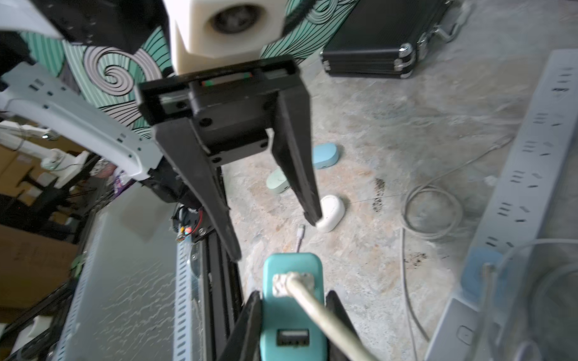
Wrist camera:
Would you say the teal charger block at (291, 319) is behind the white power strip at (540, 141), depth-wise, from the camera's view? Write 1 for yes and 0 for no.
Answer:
0
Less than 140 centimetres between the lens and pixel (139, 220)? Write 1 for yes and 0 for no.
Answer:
1
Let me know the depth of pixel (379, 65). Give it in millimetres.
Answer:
It's roughly 442 millimetres from the lens.
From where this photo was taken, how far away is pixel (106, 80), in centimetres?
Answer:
59.1 centimetres from the camera.
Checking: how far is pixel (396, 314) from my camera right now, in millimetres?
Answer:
It's roughly 256 millimetres from the lens.
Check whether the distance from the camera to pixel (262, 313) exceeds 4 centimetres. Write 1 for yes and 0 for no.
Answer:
1
